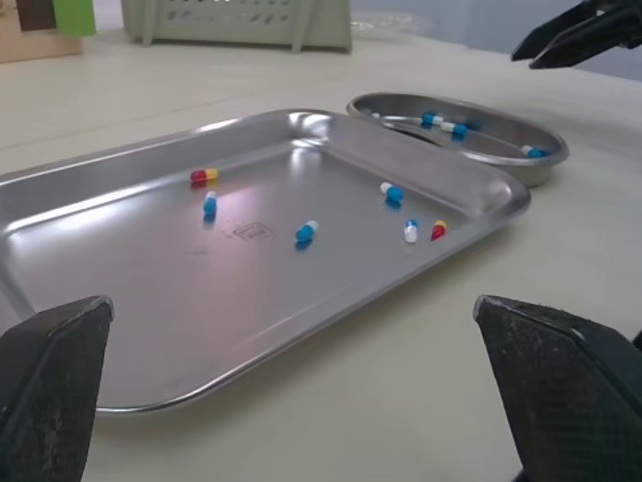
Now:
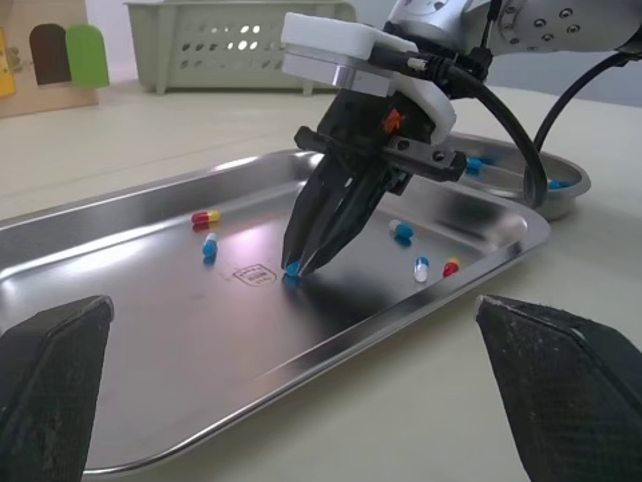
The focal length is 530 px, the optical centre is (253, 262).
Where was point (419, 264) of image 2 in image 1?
[409, 226]
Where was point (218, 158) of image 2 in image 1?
[213, 116]
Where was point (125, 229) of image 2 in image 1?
[126, 185]
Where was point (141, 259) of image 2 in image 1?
[143, 214]
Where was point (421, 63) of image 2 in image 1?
moved
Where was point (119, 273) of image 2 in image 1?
[123, 229]
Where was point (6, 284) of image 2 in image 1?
[14, 237]
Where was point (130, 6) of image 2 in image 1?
out of view
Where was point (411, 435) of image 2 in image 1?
[403, 381]
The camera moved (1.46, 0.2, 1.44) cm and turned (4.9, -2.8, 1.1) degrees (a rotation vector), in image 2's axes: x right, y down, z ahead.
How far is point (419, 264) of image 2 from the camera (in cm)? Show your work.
Match in image 1: (409, 226)
Lens distortion: small
With the camera's turn undone = (409, 226) rotated by (-4.9, 2.8, -1.1) degrees = (437, 268)
Parallax in x = 437 - 419 = 18 px
Pixels from centre = 437 - 253 = 184 px
Depth = (focal length · move right - pixels from centre · move ahead) / parallax = (530 · 1.46 - 184 · 1.44) / 18 = (773.8 - 264.96) / 18 = 508.84 / 18 = 28.3 cm
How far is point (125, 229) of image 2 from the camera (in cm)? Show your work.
Match in image 1: (126, 185)
Lens distortion: small
With the camera's turn undone = (126, 185) rotated by (-4.9, 2.8, -1.1) degrees = (153, 234)
Parallax in x = 153 - 125 = 28 px
Pixels from centre = 153 - 253 = -100 px
Depth = (focal length · move right - pixels from centre · move ahead) / parallax = (530 · 1.46 - (-100) · 1.44) / 28 = (773.8 - (-144)) / 28 = 917.8 / 28 = 32.8 cm
